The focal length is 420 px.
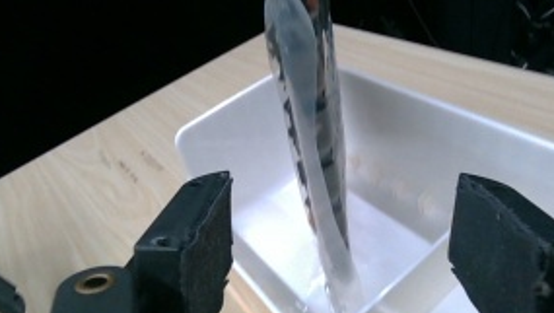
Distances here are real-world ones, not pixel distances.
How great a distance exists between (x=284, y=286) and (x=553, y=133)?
241 millimetres

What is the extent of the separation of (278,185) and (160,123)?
0.683 feet

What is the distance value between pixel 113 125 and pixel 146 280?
491 mm

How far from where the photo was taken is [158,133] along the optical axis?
481 millimetres

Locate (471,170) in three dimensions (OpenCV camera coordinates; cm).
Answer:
(11.2, 0.8, 23.7)

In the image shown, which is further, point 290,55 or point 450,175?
point 450,175

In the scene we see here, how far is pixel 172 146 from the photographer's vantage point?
452mm

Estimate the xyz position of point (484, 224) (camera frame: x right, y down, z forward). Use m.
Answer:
(0.042, 0.014, 0.083)

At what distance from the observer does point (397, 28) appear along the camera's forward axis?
1436 mm

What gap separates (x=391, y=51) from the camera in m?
0.48

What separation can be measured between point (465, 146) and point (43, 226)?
0.38 metres

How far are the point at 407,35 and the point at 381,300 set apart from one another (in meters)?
1.40

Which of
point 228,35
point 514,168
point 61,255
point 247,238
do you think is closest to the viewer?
point 514,168

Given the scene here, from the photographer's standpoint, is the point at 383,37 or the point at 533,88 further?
the point at 383,37

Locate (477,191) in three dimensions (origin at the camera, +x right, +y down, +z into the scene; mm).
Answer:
(43, 7, 87)

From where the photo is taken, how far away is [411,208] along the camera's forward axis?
0.29 meters

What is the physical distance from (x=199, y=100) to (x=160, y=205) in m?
0.17

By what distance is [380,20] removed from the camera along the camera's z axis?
1439 millimetres

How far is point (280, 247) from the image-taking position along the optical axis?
0.30 m

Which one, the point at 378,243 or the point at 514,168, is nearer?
the point at 514,168

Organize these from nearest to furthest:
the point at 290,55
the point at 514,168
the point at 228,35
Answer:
the point at 290,55 < the point at 514,168 < the point at 228,35

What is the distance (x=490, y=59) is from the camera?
1274mm

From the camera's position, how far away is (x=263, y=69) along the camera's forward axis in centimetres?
53.4
